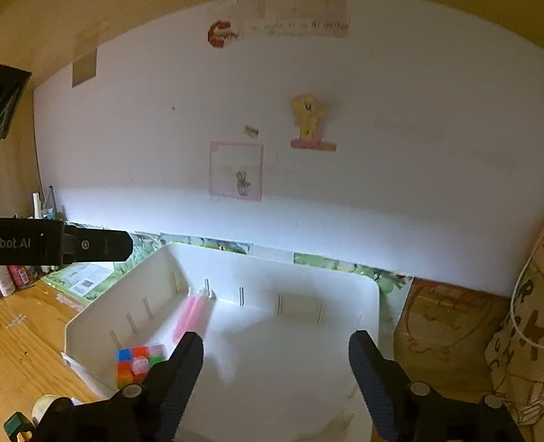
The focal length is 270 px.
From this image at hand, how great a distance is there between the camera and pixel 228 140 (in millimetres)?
316

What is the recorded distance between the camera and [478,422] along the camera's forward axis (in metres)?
0.044

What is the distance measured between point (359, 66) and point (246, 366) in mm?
361

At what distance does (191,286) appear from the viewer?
1.346ft

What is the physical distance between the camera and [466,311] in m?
0.283

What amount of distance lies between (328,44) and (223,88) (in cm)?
13.1

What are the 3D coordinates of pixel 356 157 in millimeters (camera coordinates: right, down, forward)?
(90, -71, 276)

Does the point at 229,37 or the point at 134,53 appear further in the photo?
the point at 134,53

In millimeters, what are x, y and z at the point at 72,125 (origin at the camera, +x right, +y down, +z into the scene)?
(-380, -203, 392)

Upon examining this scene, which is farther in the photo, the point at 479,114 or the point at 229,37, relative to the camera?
the point at 229,37

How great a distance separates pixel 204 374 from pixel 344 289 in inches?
7.97

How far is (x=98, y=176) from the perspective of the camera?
40.9 cm

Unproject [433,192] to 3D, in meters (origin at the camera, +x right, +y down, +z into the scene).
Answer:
(0.176, -0.038, 0.258)

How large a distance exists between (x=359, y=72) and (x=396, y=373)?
0.275 m

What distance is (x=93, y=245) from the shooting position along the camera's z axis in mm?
120

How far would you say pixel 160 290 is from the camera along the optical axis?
1.226ft

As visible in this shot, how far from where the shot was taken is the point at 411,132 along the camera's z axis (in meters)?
0.247

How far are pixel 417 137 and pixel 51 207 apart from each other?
70.3 cm

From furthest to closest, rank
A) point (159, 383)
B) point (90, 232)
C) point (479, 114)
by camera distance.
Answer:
point (479, 114) > point (90, 232) > point (159, 383)

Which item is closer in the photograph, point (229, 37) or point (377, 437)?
point (377, 437)

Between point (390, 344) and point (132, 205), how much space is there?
443 millimetres

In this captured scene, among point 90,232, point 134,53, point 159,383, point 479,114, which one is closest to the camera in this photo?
point 159,383

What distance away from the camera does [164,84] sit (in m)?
0.314
